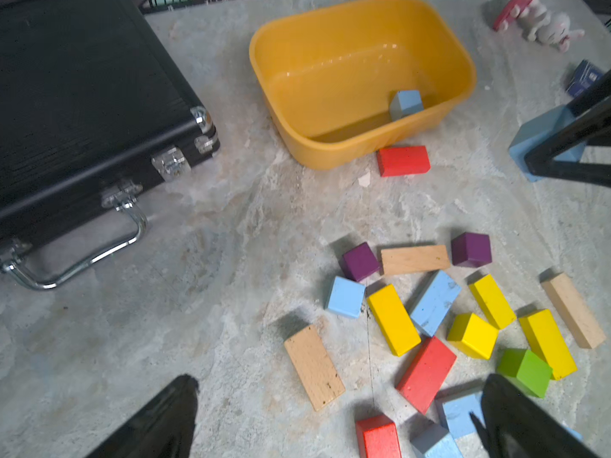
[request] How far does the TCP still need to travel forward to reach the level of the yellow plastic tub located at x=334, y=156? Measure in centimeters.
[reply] Roughly 22.8 centimeters.
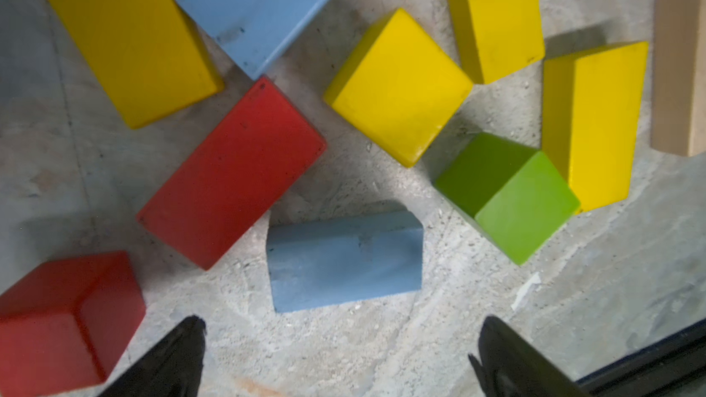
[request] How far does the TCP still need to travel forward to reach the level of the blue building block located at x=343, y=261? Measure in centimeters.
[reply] Roughly 2.0 centimeters.
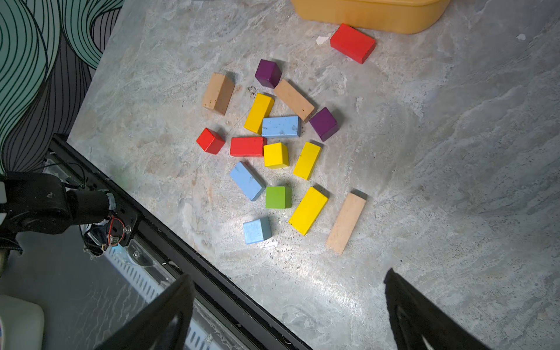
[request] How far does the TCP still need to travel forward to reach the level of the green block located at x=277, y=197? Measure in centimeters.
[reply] Roughly 17.9 centimeters.
